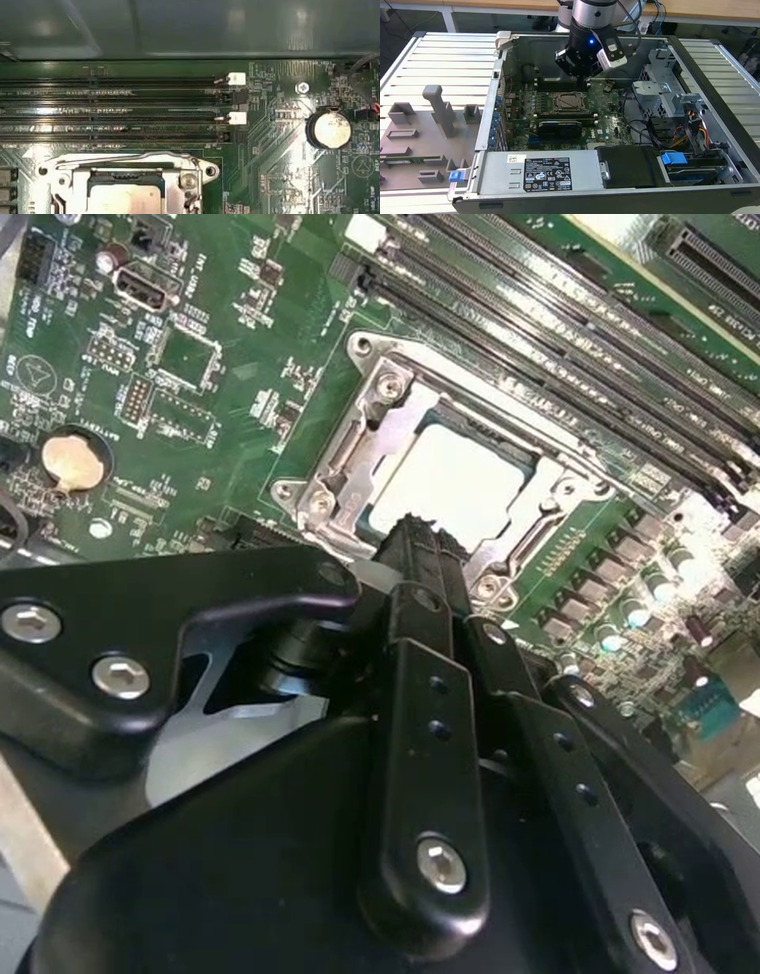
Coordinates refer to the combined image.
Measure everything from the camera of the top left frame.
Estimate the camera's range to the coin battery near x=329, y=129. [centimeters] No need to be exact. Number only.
22

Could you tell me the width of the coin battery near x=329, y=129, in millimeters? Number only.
24

